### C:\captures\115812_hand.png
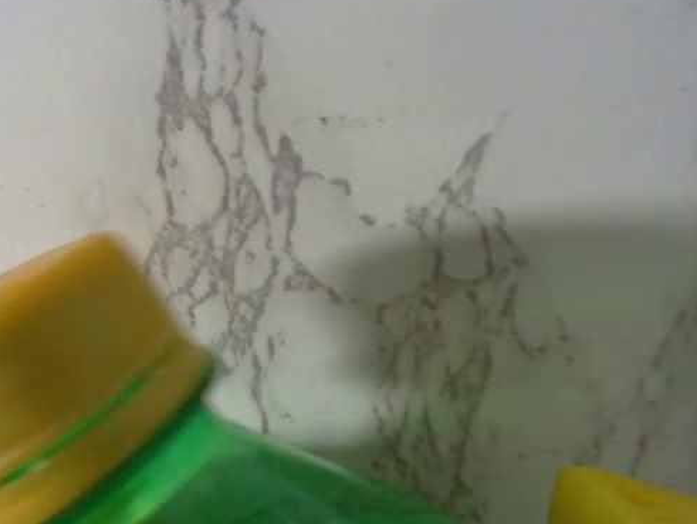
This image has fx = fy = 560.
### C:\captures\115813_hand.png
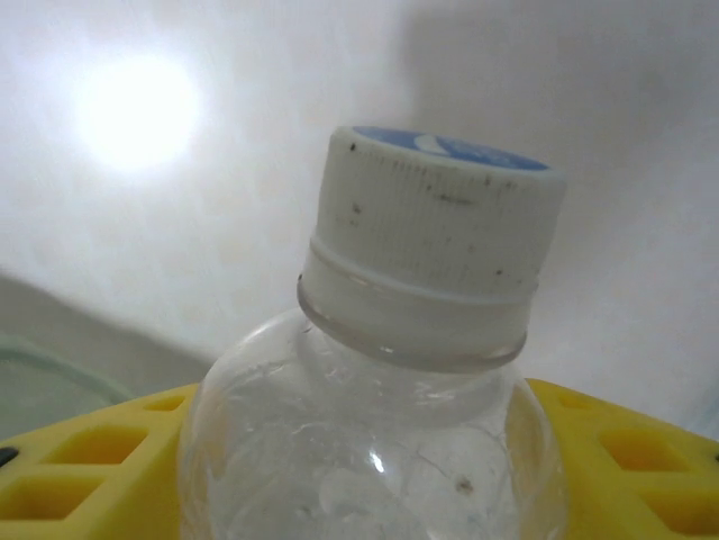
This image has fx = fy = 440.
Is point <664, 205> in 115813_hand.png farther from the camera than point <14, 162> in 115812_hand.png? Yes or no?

Yes

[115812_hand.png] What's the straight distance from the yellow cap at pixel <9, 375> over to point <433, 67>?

0.070 m

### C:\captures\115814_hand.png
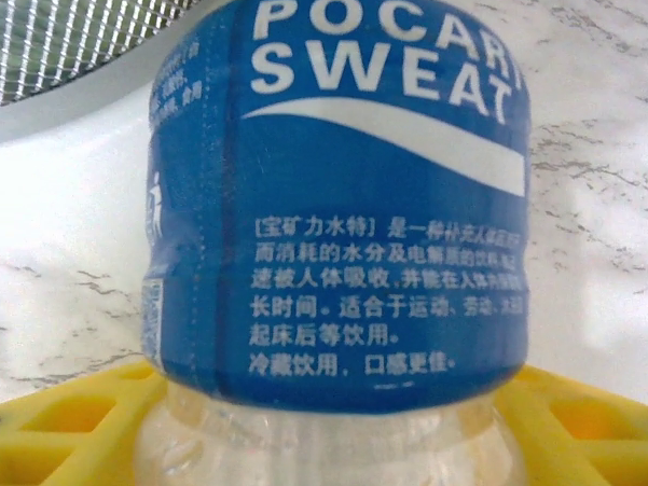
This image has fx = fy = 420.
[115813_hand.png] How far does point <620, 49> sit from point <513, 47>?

0.111 m

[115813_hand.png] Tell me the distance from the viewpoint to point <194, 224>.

0.381 m

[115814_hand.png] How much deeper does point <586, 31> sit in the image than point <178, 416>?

0.071 m

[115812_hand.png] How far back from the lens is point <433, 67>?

0.082 m

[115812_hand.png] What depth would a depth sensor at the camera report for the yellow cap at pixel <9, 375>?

0.063 m

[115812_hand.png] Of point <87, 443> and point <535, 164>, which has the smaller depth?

Point <87, 443>

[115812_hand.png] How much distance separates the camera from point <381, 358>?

0.092 m

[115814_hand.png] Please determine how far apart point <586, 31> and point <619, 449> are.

0.132 m

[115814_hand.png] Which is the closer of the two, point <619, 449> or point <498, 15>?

Point <619, 449>

